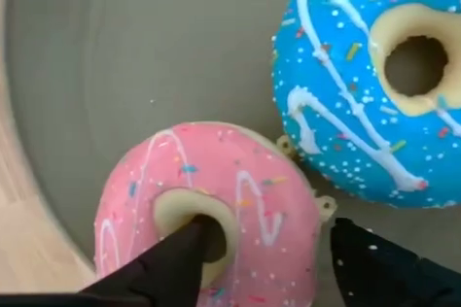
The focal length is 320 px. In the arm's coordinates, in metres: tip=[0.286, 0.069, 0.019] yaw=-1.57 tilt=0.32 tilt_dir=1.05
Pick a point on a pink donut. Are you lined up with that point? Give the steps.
Pink donut: at (260, 257)
Where the gripper would land: (267, 230)
Error right in the image ≈ 0.001 m
Error up in the image ≈ -0.002 m
Image right, in the arm's axes = (cos(yaw), sin(yaw)) = (cos(-1.57), sin(-1.57)) = (0.001, -1.000)
Image up, in the arm's axes = (-sin(yaw), cos(yaw)) = (1.000, 0.001)
Move = error right × image right + error up × image up = 0.001 × (0.001, -1.000) + (-0.002) × (1.000, 0.001) = (-0.002, -0.001) m
Goal = tip + move = (0.286, 0.069) + (-0.002, -0.001) = (0.284, 0.068) m
Length of the move = √((-0.002)² + (-0.001)²) = 0.002 m
Lined up (within 0.02 m)? 0.002 < 0.02, so yes
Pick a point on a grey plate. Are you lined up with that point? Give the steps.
Grey plate: at (109, 87)
Where the gripper would land: (267, 230)
Error right in the image ≈ -0.076 m
Error up in the image ≈ 0.050 m
Image right, in the arm's axes = (cos(yaw), sin(yaw)) = (cos(-1.57), sin(-1.57)) = (0.001, -1.000)
Image up, in the arm's axes = (-sin(yaw), cos(yaw)) = (1.000, 0.001)
Move = error right × image right + error up × image up = -0.076 × (0.001, -1.000) + 0.050 × (1.000, 0.001) = (0.050, 0.076) m
Goal = tip + move = (0.286, 0.069) + (0.050, 0.076) = (0.336, 0.145) m
Length of the move = √(0.050² + 0.076²) = 0.091 m
Lined up (within 0.02 m)? 0.091 ≥ 0.02, so no
